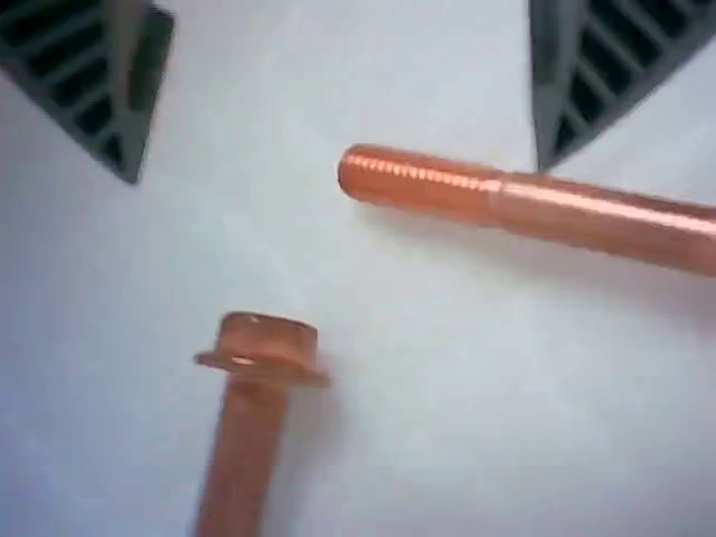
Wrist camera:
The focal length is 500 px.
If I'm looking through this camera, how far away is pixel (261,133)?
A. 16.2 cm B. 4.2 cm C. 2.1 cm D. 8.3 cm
A. 16.2 cm
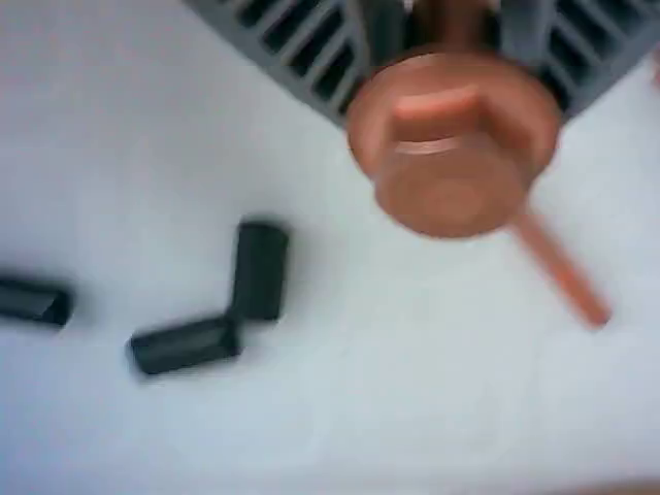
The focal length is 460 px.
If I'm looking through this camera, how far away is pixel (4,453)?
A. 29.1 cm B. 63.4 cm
A. 29.1 cm
